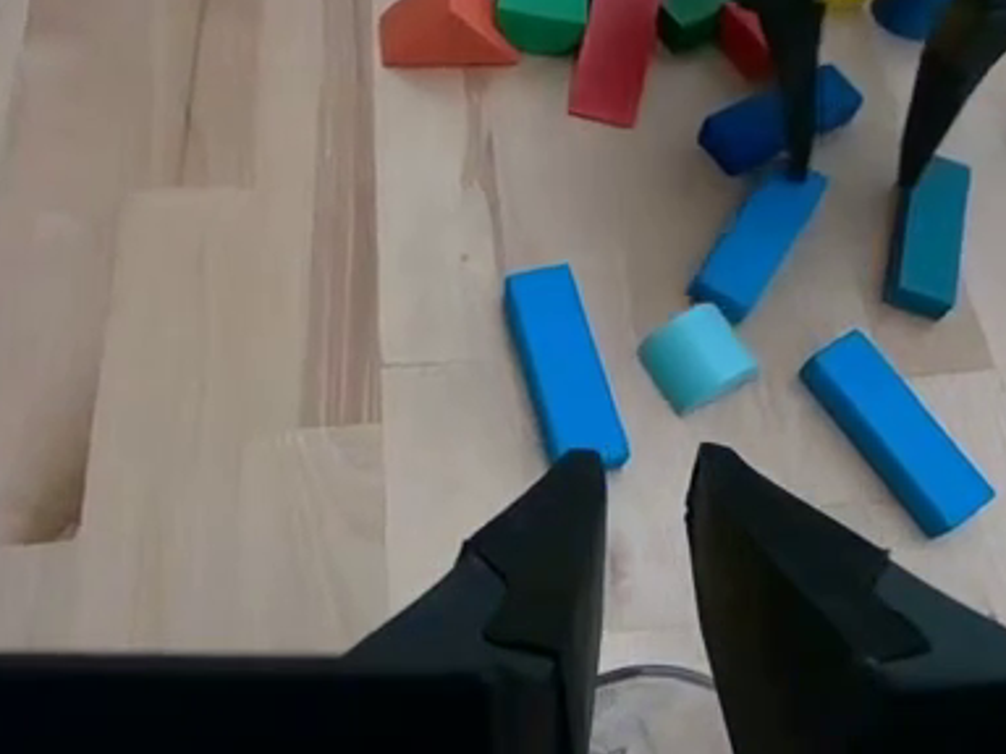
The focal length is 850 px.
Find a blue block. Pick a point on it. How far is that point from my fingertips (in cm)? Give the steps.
Where the fingertips would meet: pixel (660, 476), depth ≈ 10.9 cm
Blue block: pixel (910, 448), depth ≈ 29.7 cm
Ahead = object depth - fingertip depth = 29.7 - 10.9 = 18.8 cm
Right of the fingertips ≈ 10.6 cm
Down from the fingertips ≈ 2.3 cm
Straight-line distance = √(ahead² + right² + down²) = √(18.8² + 10.6² + 2.3²) = 21.7 cm
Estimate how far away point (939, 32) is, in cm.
32.1
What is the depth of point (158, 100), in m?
0.341
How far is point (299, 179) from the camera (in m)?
0.333
